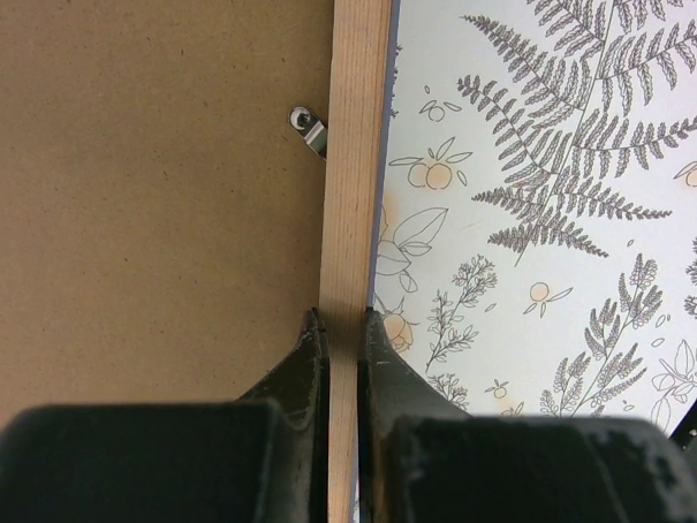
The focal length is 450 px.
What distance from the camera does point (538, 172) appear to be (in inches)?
7.03

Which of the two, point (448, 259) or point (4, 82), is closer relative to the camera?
point (4, 82)

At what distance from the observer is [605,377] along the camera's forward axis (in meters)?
0.202

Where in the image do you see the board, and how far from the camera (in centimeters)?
[152, 194], 15.3 centimeters

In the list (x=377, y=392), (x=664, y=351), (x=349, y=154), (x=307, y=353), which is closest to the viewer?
(x=377, y=392)

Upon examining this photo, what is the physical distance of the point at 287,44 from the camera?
139 millimetres

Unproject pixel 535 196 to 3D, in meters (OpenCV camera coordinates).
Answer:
(0.076, -0.026, 0.182)

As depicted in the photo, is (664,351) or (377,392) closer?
(377,392)

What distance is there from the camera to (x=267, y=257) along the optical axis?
0.156m

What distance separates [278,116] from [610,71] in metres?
0.124

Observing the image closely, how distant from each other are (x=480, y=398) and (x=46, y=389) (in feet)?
0.615

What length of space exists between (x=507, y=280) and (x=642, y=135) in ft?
0.248

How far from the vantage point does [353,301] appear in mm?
138

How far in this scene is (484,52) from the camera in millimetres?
168

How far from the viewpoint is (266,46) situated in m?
0.140

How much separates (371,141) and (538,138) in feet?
0.276

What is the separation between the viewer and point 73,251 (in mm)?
161

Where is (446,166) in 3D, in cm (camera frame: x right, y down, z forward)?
(3.9, -3.8, 18.1)
